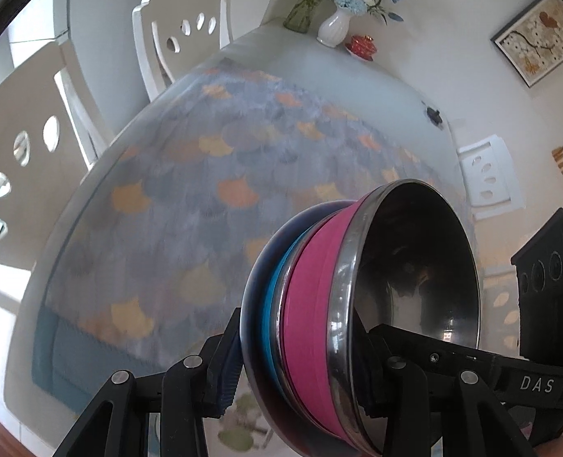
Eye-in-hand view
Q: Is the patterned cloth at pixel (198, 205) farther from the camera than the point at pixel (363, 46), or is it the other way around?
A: Of the two, the patterned cloth at pixel (198, 205) and the point at pixel (363, 46), the farther is the point at pixel (363, 46).
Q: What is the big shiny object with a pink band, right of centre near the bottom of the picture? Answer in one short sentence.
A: It looks like a stack of metal-rimmed bowls or pots, nested inside one another.
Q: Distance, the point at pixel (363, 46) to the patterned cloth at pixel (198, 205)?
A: distance from the point at pixel (363, 46) to the patterned cloth at pixel (198, 205) is roughly 76.6 centimetres
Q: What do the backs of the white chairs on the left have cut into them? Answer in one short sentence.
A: They have rounded oval holes cut into them.
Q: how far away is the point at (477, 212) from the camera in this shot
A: In this image, the depth of the point at (477, 212) is roughly 60.2 centimetres.
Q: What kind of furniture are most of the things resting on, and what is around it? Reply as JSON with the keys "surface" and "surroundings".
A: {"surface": "table", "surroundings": "chairs"}
